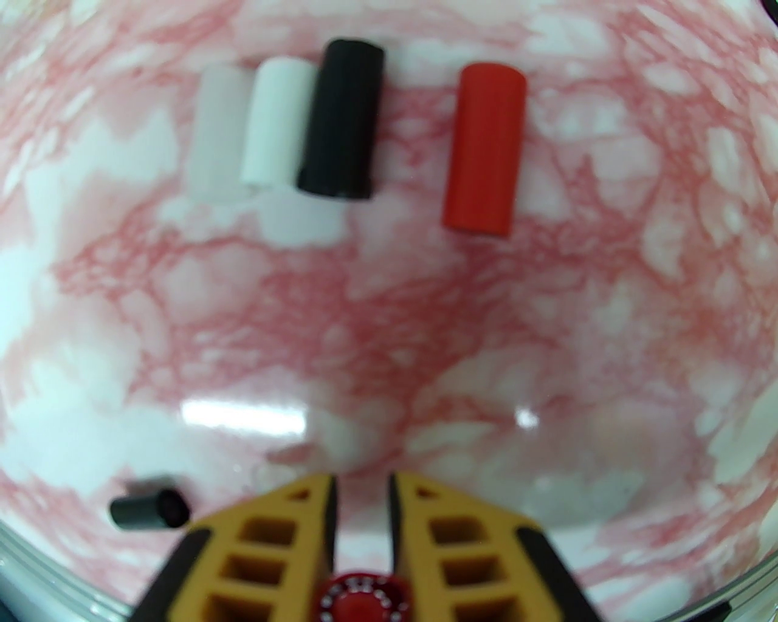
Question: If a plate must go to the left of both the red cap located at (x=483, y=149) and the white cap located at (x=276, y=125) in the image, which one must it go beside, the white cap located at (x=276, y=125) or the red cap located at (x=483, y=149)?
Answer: The white cap.

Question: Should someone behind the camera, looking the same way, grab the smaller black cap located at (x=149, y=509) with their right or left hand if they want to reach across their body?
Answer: Right.

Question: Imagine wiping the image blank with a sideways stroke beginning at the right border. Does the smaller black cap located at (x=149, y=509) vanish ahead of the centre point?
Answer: No.

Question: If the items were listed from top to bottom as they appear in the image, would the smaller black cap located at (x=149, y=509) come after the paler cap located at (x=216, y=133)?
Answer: Yes.

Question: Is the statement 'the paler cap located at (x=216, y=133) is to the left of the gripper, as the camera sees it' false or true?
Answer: True.

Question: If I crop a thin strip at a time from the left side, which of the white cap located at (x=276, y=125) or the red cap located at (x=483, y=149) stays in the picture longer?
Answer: The red cap.

